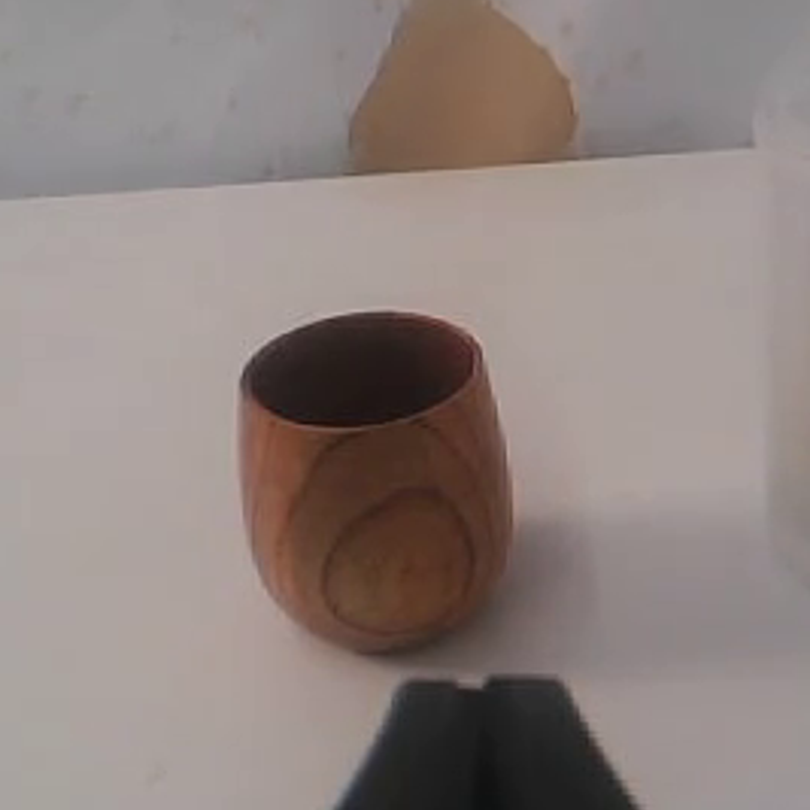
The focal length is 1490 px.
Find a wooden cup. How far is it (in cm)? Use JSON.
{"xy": [374, 444], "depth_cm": 37.0}
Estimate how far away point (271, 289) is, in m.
0.615
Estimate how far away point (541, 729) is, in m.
0.105
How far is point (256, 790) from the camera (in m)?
0.368
